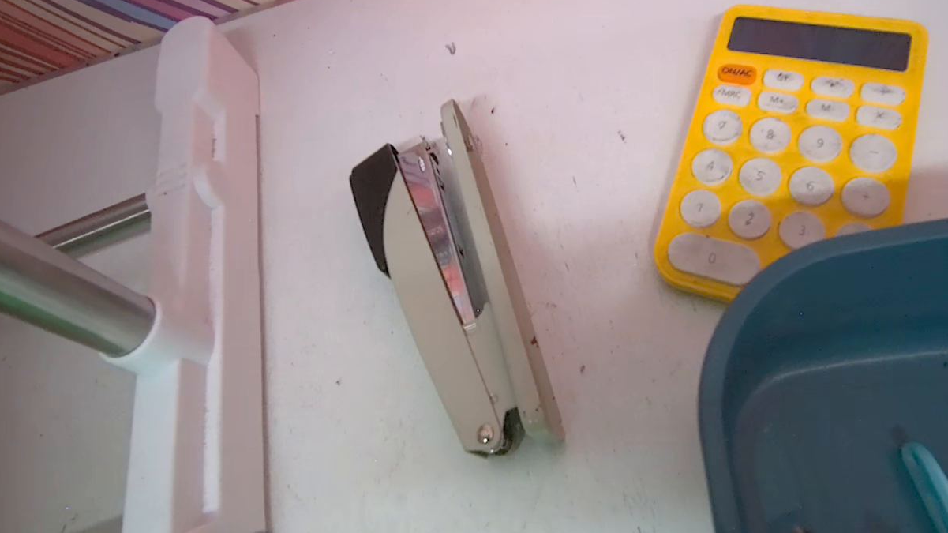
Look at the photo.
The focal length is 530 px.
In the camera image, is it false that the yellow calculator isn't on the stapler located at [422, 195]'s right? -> yes
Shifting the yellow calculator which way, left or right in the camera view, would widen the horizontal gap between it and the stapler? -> right
